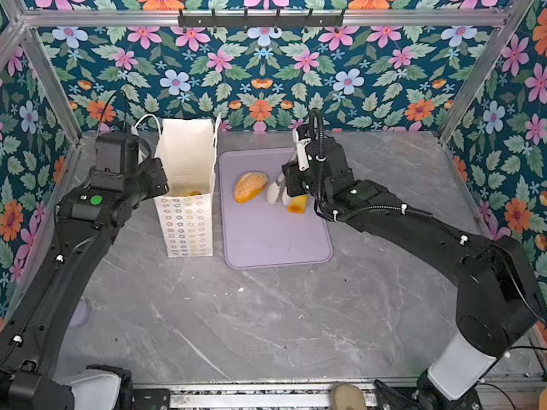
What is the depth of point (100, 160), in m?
0.572
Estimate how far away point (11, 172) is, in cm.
96.5
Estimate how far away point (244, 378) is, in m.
0.805
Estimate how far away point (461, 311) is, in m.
0.499
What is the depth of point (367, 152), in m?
1.189
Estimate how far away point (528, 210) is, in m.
0.930
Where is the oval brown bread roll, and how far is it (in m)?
(248, 185), 1.041 m
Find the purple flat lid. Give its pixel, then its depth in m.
(82, 313), 0.860 m
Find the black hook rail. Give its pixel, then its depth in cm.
(213, 20), 93.7 cm
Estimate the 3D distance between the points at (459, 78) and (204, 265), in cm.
88.6
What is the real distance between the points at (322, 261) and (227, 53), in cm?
59.9
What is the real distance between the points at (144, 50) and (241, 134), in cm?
39.5
